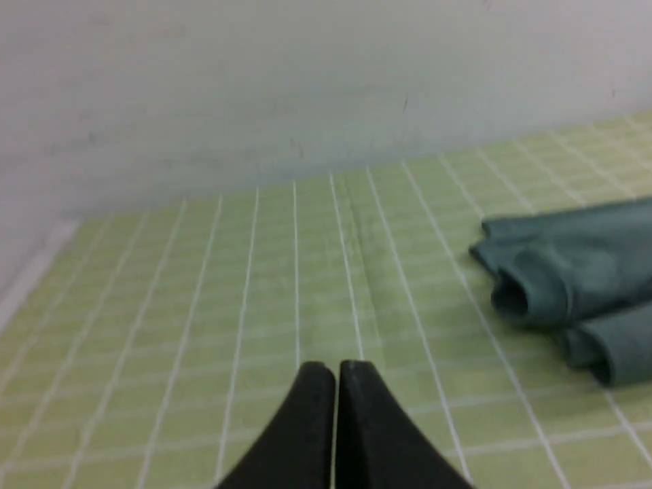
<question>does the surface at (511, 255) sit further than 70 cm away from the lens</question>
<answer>No</answer>
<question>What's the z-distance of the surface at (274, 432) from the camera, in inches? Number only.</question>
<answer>3.4</answer>
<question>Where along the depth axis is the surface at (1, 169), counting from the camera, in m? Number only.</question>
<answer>0.752</answer>
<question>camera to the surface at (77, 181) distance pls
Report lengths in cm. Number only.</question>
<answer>77.7</answer>
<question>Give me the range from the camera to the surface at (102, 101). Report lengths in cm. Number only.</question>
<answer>72.8</answer>
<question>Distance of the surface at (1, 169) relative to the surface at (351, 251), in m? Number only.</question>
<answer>0.460</answer>
